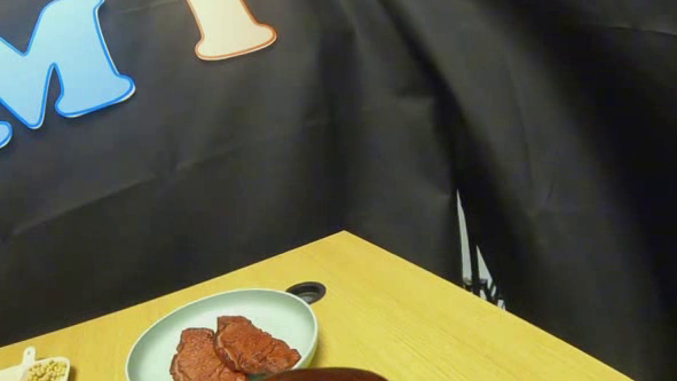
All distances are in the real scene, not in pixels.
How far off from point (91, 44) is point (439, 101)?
0.636m

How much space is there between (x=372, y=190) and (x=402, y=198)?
0.060 meters

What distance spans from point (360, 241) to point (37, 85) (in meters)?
0.621

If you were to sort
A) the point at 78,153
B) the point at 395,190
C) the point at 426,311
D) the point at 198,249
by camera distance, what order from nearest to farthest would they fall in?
the point at 426,311, the point at 78,153, the point at 198,249, the point at 395,190

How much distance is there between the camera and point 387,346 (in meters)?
0.311

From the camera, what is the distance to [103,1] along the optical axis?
50.3 centimetres

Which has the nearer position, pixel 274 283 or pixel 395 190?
pixel 274 283

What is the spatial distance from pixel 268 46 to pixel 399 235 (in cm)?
47.9

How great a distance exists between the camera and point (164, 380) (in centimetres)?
27.1

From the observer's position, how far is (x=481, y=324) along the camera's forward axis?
1.046 ft

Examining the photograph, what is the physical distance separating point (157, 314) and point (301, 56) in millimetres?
570

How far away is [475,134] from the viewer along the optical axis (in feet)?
2.045

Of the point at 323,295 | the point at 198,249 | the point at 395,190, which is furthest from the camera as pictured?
the point at 395,190

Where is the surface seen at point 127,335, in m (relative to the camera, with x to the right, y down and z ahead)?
(-0.256, 0.203, 0.370)

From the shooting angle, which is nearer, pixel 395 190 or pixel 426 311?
pixel 426 311

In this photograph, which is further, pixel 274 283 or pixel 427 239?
pixel 427 239

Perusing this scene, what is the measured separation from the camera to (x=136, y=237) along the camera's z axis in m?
0.552

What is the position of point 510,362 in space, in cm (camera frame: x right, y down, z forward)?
(15.9, 15.0, 26.0)

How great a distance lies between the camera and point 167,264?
580mm

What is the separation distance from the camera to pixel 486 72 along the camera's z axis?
58.3 cm

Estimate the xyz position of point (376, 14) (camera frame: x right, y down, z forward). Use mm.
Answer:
(103, -406, 674)

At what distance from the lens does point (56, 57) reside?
0.468 m

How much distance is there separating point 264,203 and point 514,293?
0.537 m
